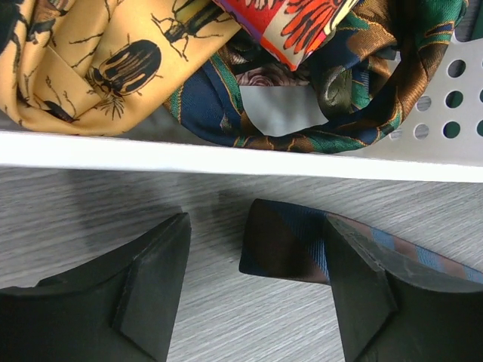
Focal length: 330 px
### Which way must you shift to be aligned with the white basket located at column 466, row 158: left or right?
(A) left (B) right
B

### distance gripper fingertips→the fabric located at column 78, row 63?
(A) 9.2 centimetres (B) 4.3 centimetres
A

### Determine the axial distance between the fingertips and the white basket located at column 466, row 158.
2.2 centimetres

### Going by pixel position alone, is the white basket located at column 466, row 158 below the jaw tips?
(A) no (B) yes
A

